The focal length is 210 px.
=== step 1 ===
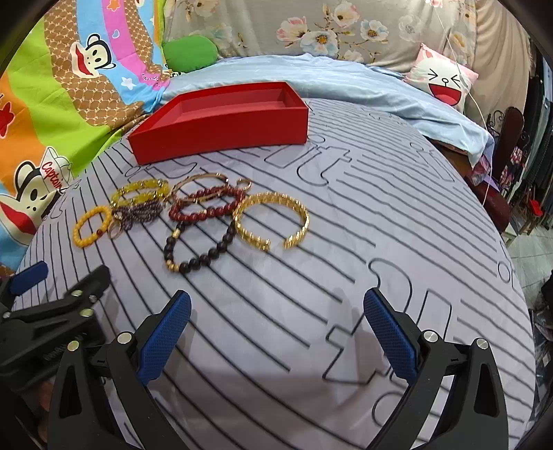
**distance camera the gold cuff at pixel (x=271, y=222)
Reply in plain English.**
Estimated at 17.5 centimetres.

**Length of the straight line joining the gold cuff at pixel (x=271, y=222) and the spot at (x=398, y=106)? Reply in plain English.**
roughly 58.8 centimetres

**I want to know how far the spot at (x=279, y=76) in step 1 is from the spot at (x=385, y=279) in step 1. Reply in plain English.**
Approximately 60.9 centimetres.

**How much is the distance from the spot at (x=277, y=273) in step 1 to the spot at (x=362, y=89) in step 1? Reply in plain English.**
Somewhere around 59.1 centimetres.

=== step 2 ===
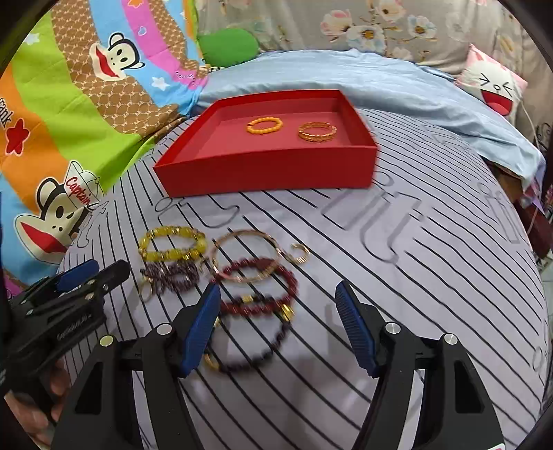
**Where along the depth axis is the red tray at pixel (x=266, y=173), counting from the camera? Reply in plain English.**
The red tray at pixel (x=266, y=173) sits about 20.5 centimetres away.

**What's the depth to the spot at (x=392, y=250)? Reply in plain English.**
The spot at (x=392, y=250) sits about 16.2 centimetres away.

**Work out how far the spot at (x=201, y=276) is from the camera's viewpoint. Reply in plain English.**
About 17.3 centimetres from the camera.

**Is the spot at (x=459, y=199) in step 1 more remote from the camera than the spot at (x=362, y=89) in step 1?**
no

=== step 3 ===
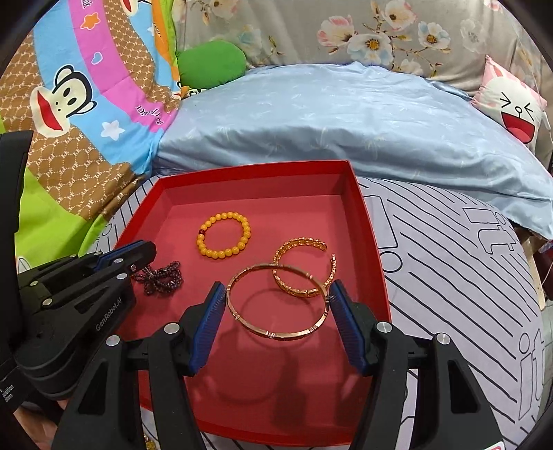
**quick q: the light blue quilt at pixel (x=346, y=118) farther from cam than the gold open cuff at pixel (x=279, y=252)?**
yes

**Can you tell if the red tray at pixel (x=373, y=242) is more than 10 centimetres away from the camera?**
yes

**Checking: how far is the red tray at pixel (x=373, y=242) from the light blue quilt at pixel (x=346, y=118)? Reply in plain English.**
Looks like 29.1 centimetres.

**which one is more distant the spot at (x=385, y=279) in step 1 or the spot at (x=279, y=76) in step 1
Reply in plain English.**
The spot at (x=279, y=76) in step 1.

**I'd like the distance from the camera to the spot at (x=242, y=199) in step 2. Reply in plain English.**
Depth: 22.3 centimetres.

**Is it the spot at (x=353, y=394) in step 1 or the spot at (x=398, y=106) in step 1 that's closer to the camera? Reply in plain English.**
The spot at (x=353, y=394) in step 1 is the nearer one.

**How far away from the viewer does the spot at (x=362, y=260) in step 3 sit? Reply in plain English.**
Depth: 16.3 centimetres.

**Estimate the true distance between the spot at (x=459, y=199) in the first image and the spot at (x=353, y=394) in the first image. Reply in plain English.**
I get 25.1 centimetres.

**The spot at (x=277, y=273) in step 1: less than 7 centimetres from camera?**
no

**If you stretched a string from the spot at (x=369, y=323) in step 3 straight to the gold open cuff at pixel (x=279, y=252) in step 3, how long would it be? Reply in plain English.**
Approximately 12.7 centimetres.

